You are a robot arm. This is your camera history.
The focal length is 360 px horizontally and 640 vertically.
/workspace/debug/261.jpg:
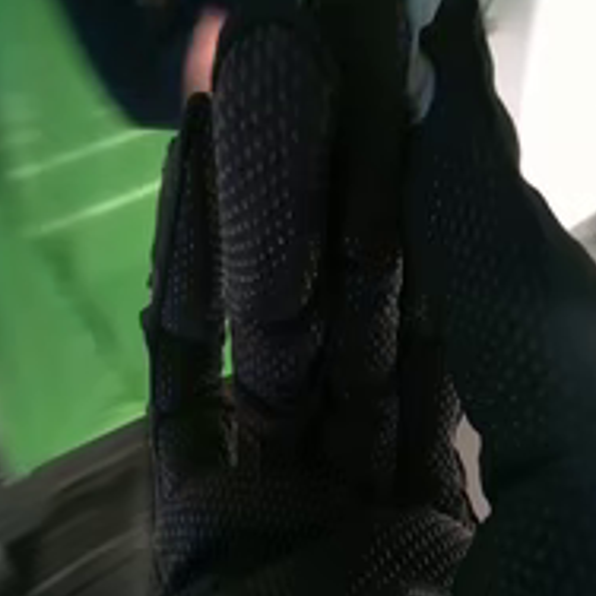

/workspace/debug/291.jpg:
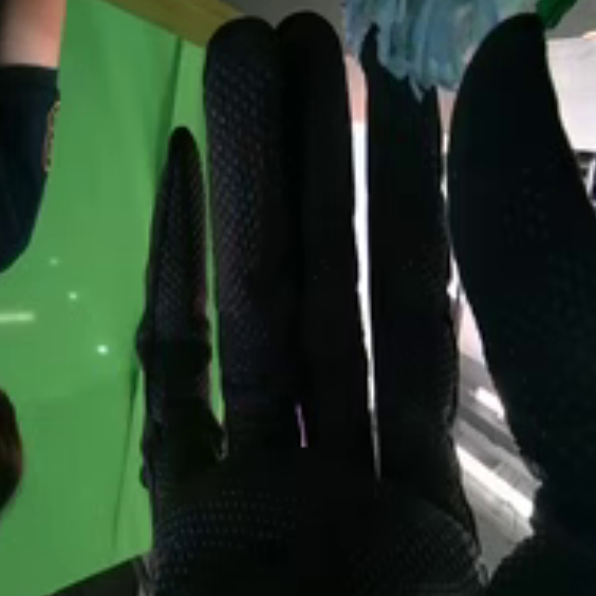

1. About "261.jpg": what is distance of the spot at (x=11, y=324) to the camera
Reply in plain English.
Roughly 3.7 feet from the viewpoint.
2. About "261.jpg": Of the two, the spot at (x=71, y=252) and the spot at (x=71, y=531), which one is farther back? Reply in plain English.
Looks like the spot at (x=71, y=531).
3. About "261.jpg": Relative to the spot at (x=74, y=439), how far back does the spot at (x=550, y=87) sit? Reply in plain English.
About 3.1 feet further away.
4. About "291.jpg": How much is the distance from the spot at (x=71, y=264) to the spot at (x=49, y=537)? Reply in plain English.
Close to 1.9 feet.
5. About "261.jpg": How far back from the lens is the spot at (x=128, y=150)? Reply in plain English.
The spot at (x=128, y=150) sits about 3.8 feet away.
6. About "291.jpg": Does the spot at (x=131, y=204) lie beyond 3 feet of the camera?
Yes
